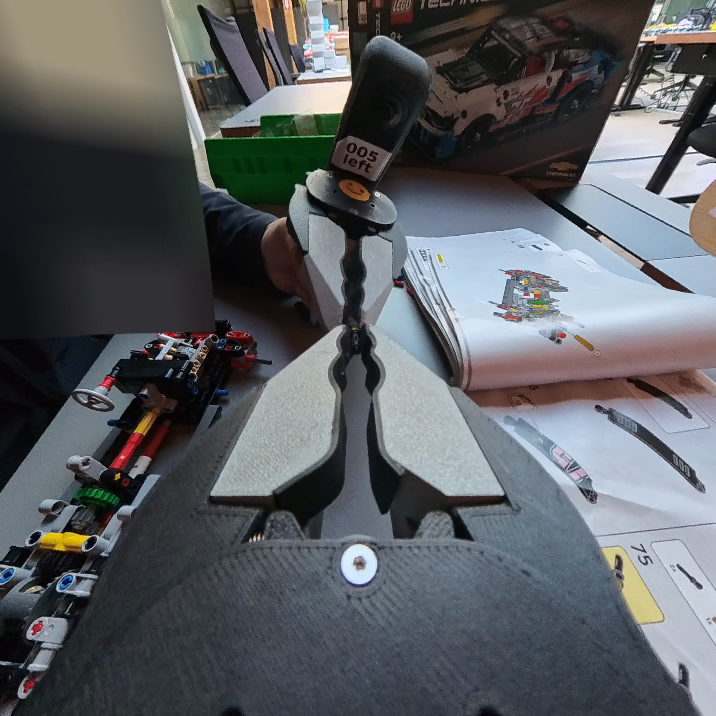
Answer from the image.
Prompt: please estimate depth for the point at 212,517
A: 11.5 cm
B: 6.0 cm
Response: B: 6.0 cm

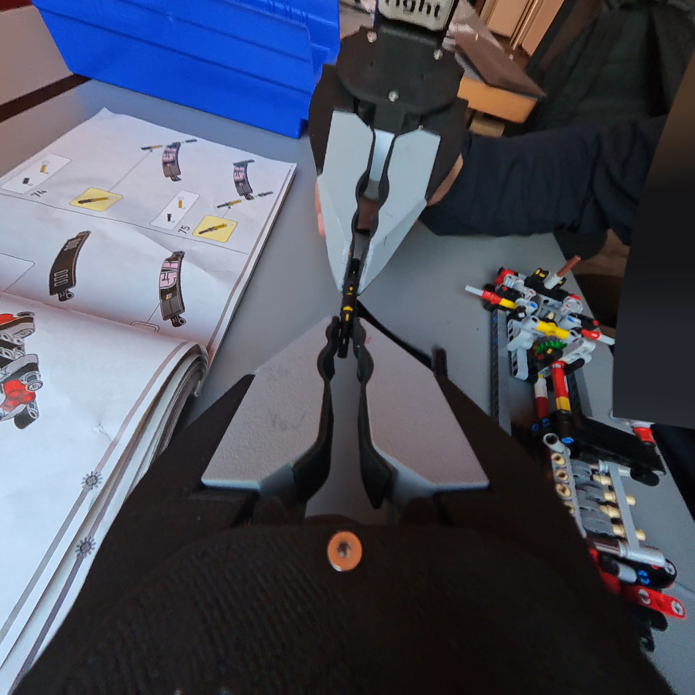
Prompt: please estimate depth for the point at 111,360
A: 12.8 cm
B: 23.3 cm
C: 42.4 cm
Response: A: 12.8 cm

